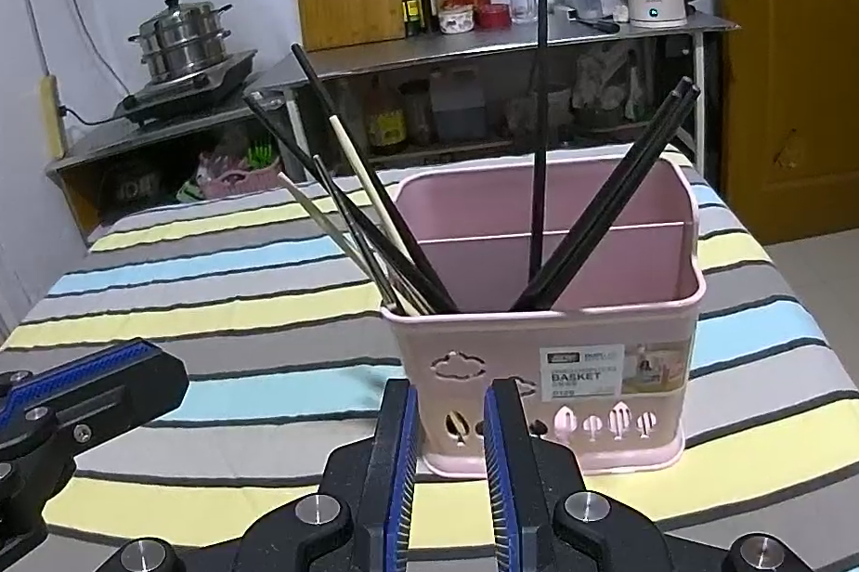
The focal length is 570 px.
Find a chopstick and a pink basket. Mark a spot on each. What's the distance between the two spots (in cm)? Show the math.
Chopstick: at (632, 170), depth ≈ 20.0 cm
Pink basket: at (601, 367), depth ≈ 25.4 cm
Gap in the image plane ≈ 8.3 cm
Depth gap = 25.4 - 20.0 = 5.4 cm
Straight-line distance = √(gap in the image plane² + depth gap²) = √(8.3² + 5.4²) = 9.9 cm
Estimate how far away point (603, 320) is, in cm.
23.9
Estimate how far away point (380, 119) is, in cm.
164.2
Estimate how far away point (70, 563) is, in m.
0.264
